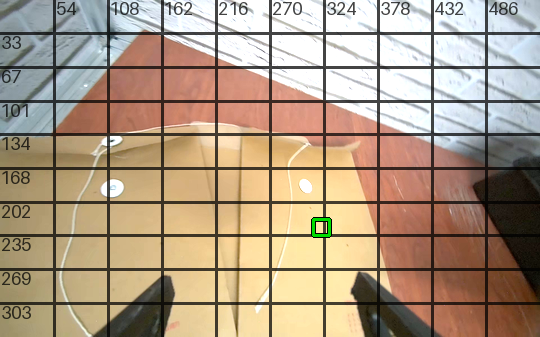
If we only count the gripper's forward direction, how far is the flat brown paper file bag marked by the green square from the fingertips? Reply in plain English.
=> 18.2 cm ahead.
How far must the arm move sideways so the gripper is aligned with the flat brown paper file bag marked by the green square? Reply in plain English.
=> Approximately 9.2 cm right.
